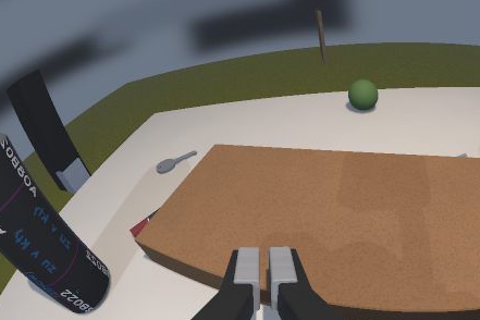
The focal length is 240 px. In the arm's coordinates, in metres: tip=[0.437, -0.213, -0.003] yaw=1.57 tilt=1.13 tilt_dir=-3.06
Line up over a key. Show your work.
Key: at (171, 162)
Where the gripper would land, going straight down: (270, 277)
Offset right in the picture ≈ -0.113 m
Offset up in the picture ≈ 0.160 m
Picture right, in the arm's axes = (cos(yaw), sin(yaw)) = (cos(1.57), sin(1.57)) = (0.001, 1.000)
Picture up, in the arm's axes = (-sin(yaw), cos(yaw)) = (-1.000, 0.001)
Move = offset right × picture right + offset up × picture up = -0.113 × (0.001, 1.000) + 0.160 × (-1.000, 0.001) = (-0.160, -0.113) m
Goal = tip + move = (0.437, -0.213) + (-0.160, -0.113) = (0.277, -0.326) m
Distance to move = √((-0.160)² + (-0.113)²) = 0.196 m
Lined up to begin with (within 0.02 m)? 0.196 ≥ 0.02, so no
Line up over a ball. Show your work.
Ball: at (362, 95)
Where the gripper would land, going straight down: (270, 277)
Offset right in the picture ≈ 0.122 m
Offset up in the picture ≈ 0.200 m
Picture right, in the arm's axes = (cos(yaw), sin(yaw)) = (cos(1.57), sin(1.57)) = (0.001, 1.000)
Picture up, in the arm's axes = (-sin(yaw), cos(yaw)) = (-1.000, 0.001)
Move = offset right × picture right + offset up × picture up = 0.122 × (0.001, 1.000) + 0.200 × (-1.000, 0.001) = (-0.200, 0.122) m
Goal = tip + move = (0.437, -0.213) + (-0.200, 0.122) = (0.237, -0.091) m
Distance to move = √((-0.200)² + 0.122²) = 0.234 m
Lined up to begin with (within 0.02 m)? 0.234 ≥ 0.02, so no
